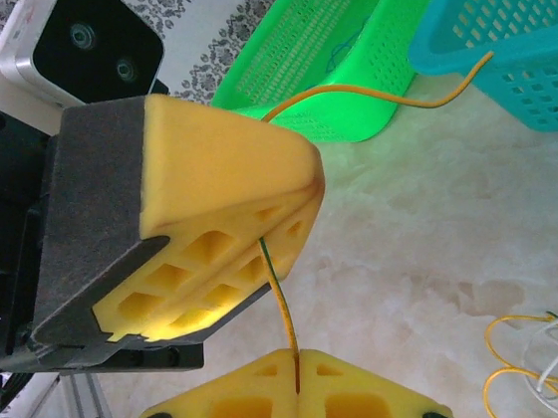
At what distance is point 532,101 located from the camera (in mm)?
227

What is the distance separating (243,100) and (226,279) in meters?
0.460

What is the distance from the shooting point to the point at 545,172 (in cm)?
24.8

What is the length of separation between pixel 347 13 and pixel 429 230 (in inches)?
16.87

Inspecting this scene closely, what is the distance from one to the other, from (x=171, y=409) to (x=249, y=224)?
38mm

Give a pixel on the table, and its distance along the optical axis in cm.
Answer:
(422, 229), 29.2 cm

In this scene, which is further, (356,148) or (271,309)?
(356,148)

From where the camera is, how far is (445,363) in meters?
0.226

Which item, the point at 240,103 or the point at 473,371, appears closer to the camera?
the point at 473,371

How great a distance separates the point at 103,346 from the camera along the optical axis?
3.76 inches

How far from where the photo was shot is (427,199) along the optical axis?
304 mm

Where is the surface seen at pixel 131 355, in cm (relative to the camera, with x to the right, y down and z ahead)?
(-4.6, 4.6, 12.1)

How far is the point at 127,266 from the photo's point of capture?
0.077 meters

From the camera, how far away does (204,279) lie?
93 millimetres

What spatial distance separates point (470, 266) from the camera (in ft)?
0.818

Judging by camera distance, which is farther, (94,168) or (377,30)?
(377,30)

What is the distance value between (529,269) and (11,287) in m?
0.248

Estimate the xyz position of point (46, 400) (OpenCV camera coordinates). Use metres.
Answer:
(-0.372, 0.307, 0.623)
